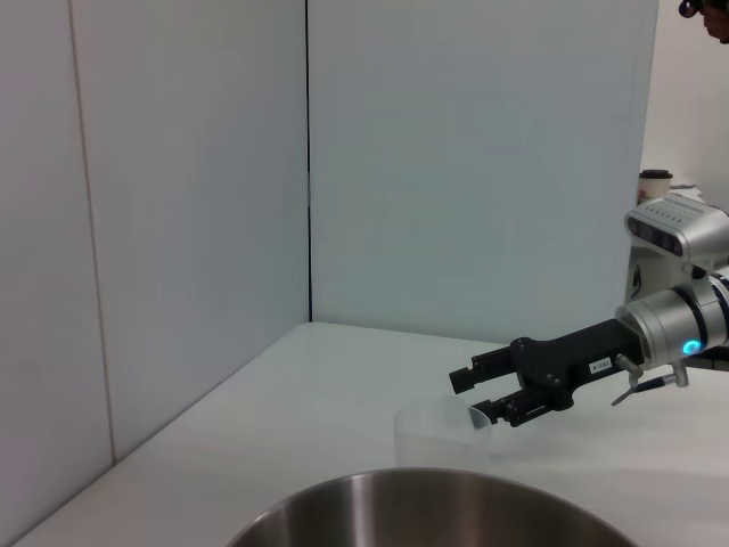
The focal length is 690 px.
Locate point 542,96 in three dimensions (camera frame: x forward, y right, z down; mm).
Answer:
(791, 210, -204)

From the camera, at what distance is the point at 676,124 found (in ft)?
8.104

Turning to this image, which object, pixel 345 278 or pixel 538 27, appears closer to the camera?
pixel 538 27

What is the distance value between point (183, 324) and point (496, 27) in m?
0.476

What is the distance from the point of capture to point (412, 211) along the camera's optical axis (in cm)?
88.3

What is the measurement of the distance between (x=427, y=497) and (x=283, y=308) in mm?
519

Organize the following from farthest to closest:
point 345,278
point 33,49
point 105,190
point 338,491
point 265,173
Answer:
point 345,278, point 265,173, point 105,190, point 33,49, point 338,491

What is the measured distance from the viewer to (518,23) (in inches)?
30.73

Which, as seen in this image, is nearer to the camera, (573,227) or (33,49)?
(33,49)

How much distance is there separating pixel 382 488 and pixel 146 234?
1.097 feet

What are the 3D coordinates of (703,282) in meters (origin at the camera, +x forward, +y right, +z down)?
(0.534, 0.264, 0.004)

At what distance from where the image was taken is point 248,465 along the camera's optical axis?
601 mm

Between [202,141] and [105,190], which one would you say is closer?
[105,190]

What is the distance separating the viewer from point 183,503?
54.8 cm

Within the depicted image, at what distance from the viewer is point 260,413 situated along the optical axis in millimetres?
697

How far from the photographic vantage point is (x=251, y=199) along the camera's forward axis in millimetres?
787

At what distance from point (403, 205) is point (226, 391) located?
0.325m

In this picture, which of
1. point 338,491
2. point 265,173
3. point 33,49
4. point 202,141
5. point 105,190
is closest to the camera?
point 338,491

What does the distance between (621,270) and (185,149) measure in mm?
505

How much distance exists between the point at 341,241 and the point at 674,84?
1.988m

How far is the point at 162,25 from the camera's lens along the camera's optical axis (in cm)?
61.1

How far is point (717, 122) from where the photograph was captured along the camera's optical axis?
7.980 feet

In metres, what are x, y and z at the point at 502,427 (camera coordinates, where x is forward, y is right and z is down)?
(0.662, 0.139, 0.144)
